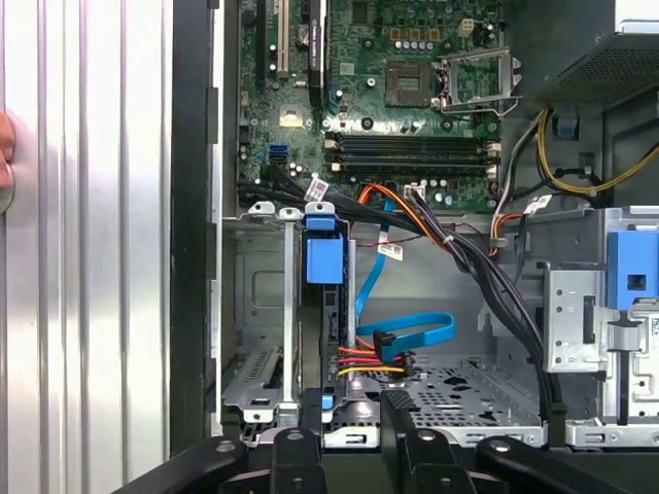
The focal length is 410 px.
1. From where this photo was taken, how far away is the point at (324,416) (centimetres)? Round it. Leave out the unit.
24
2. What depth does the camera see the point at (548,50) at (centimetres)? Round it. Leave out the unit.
31
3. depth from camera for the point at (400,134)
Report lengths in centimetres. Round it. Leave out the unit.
38
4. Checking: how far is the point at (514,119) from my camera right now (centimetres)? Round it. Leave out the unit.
39
